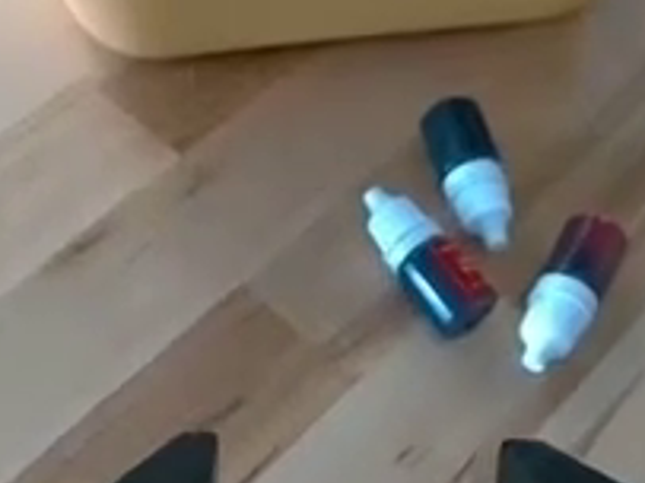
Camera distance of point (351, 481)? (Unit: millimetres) 266
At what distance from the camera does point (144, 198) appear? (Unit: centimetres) 31.0
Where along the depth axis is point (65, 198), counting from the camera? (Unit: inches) 12.1
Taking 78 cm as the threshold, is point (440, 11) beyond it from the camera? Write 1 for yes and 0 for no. 0
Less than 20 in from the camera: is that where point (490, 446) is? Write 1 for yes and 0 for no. 1
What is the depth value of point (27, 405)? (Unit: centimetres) 26.9
